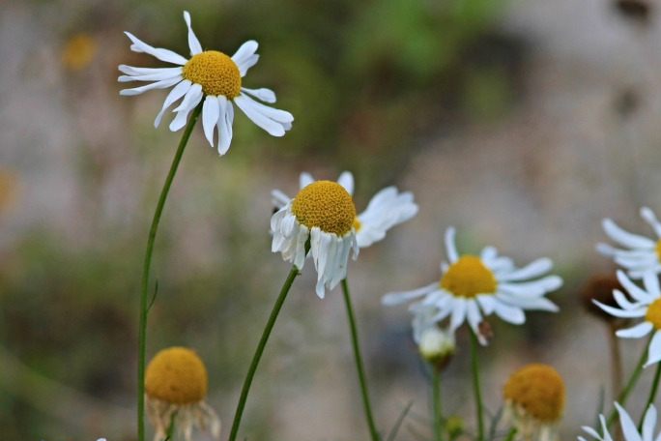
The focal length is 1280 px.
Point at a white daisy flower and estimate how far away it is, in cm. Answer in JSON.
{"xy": [484, 287], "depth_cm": 28.3}
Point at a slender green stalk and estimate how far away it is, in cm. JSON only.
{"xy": [145, 286], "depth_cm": 21.6}
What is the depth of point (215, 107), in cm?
23.1
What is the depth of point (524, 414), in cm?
27.8
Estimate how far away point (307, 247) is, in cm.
22.8
